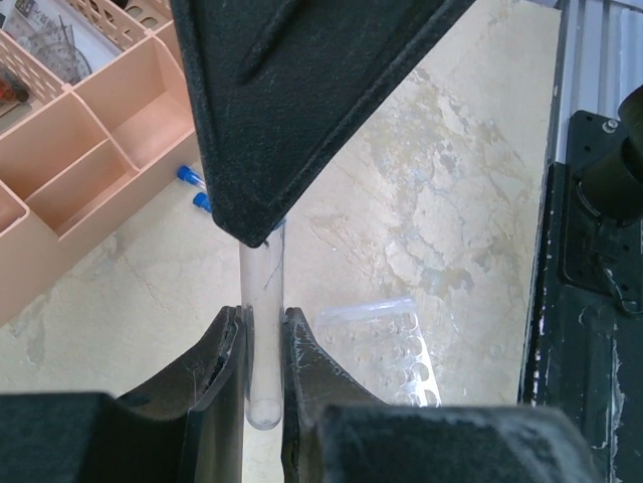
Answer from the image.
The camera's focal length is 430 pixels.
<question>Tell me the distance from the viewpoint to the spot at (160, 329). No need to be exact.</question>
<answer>33 centimetres.</answer>
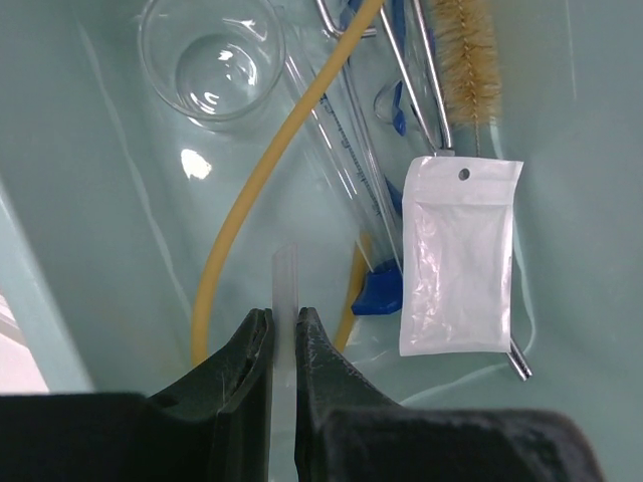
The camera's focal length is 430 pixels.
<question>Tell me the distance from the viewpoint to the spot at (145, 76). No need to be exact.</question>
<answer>22 centimetres.</answer>
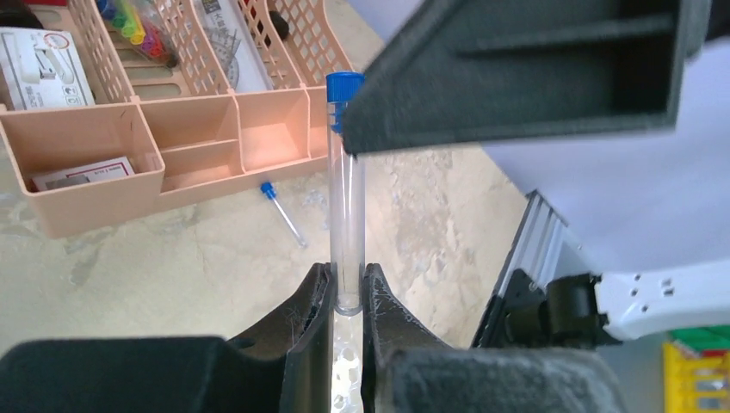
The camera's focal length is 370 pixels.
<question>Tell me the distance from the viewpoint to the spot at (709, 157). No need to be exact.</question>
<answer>53 centimetres.</answer>
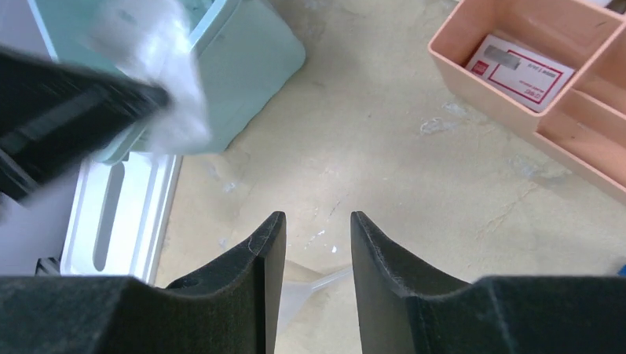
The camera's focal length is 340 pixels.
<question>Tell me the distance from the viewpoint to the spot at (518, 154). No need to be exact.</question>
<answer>27 centimetres.</answer>
